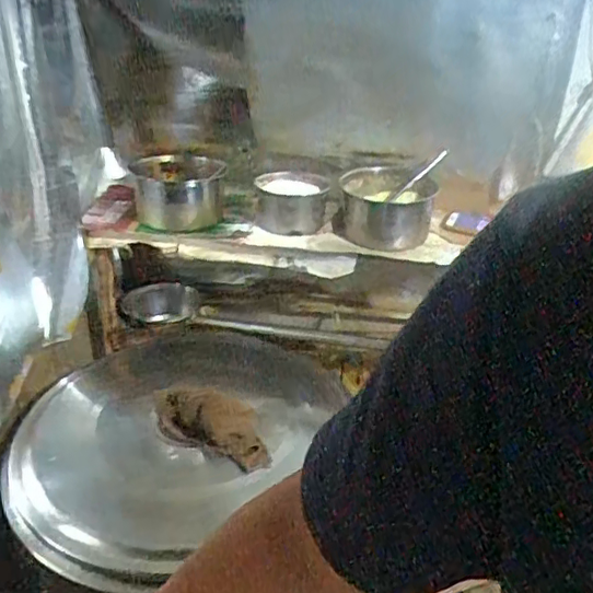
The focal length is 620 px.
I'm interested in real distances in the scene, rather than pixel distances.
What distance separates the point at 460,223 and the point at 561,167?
0.203 m

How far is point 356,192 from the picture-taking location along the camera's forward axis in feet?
3.525

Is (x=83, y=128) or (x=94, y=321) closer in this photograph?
(x=94, y=321)

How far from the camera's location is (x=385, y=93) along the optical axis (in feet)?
3.962

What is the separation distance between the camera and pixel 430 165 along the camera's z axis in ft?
3.620

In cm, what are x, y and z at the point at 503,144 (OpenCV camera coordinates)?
(36.9, -27.0, 110.4)

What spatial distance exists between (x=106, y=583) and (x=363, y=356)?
24.41 inches

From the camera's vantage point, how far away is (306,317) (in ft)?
4.327

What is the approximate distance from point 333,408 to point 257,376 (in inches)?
6.03

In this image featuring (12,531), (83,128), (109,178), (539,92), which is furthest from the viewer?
(83,128)

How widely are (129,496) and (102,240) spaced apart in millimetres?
468

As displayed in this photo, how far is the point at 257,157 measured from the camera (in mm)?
1173

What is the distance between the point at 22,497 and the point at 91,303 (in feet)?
1.491

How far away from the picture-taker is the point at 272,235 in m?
1.045

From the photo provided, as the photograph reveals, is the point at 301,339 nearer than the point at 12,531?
No

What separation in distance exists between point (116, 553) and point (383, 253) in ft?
1.989

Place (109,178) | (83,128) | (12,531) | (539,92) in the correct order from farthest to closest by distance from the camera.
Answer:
(83,128) > (109,178) > (539,92) > (12,531)

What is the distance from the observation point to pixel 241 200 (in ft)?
3.785

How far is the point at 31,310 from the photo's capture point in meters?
1.152

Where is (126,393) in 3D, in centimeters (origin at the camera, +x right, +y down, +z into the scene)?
(-30.3, 17.2, 110.4)

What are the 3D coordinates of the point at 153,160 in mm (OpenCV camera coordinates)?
(-254, -243, 1105)

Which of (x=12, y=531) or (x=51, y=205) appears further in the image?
(x=51, y=205)

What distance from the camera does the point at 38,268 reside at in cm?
113.2
